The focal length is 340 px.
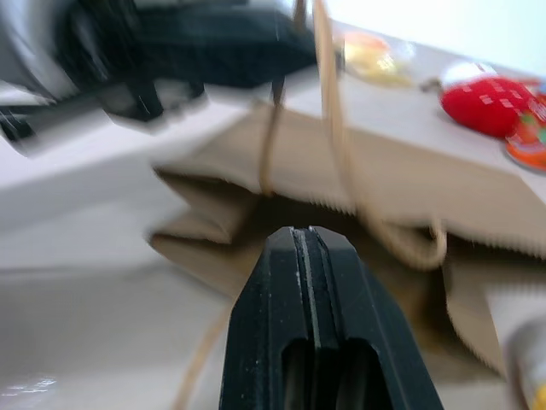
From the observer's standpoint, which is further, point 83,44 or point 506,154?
point 506,154

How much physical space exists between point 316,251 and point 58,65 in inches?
4.90

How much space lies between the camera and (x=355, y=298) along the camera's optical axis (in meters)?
0.062

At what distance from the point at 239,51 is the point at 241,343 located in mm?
94

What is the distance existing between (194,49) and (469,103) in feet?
1.323

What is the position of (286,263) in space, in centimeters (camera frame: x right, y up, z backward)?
(0.3, -1.2, -7.1)

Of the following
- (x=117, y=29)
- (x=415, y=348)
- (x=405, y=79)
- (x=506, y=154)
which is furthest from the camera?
(x=405, y=79)

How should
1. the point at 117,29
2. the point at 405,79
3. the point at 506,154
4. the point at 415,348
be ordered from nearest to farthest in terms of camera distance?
the point at 415,348 → the point at 117,29 → the point at 506,154 → the point at 405,79

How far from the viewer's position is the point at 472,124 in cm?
41.2

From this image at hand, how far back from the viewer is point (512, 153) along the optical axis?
0.364 metres

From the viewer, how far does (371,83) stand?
50.9 cm

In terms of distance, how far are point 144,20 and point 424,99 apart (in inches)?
17.93

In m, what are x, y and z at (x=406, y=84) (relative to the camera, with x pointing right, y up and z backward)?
(0.209, 0.184, -0.513)

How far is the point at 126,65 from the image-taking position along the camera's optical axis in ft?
0.407

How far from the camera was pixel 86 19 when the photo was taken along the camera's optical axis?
11.7cm

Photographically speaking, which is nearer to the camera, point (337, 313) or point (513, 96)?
point (337, 313)

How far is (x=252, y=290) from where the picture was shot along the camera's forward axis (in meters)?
0.068

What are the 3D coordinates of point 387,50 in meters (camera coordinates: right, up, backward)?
(0.183, 0.239, -0.520)

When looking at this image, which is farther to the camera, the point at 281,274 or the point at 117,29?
the point at 117,29

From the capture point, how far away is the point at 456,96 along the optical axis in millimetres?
418

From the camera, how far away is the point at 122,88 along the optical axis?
0.130 meters

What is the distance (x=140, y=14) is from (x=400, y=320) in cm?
12.6

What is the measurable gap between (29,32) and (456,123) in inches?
17.70
